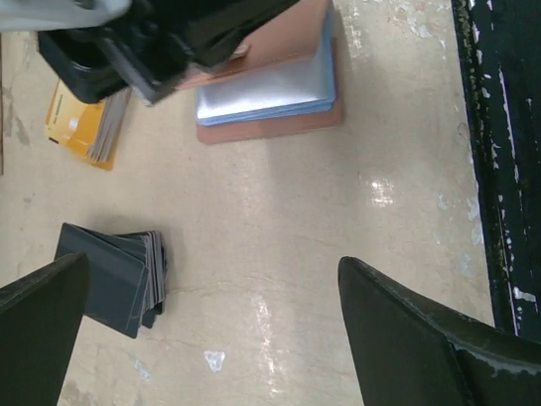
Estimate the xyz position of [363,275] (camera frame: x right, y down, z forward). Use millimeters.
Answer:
(26, 21, 125)

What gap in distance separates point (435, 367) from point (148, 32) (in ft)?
0.296

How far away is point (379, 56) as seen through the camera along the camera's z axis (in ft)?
0.875

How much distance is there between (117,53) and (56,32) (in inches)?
0.70

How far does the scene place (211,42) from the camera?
0.105 meters

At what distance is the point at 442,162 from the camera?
0.833 ft

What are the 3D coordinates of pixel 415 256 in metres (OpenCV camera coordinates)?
(0.084, 0.031, 0.259)

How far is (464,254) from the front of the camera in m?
0.250

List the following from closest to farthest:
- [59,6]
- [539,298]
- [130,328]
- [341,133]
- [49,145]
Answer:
1. [59,6]
2. [539,298]
3. [341,133]
4. [130,328]
5. [49,145]

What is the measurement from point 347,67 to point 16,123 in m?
0.317

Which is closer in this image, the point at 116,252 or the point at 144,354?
the point at 116,252

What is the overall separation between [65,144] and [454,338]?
32.4cm

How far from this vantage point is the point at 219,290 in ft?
1.008

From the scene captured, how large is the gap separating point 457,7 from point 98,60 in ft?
0.733

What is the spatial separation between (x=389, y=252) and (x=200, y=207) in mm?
136

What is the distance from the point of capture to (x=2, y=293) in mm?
100

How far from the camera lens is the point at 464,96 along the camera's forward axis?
250 millimetres

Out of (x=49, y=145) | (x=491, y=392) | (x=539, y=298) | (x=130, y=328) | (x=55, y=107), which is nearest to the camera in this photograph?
(x=491, y=392)

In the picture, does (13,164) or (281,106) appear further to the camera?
(13,164)

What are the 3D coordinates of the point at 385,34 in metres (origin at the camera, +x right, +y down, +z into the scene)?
(0.070, -0.103, 0.265)

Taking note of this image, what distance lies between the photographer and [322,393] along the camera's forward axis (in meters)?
0.280

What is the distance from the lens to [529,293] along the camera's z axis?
235 millimetres
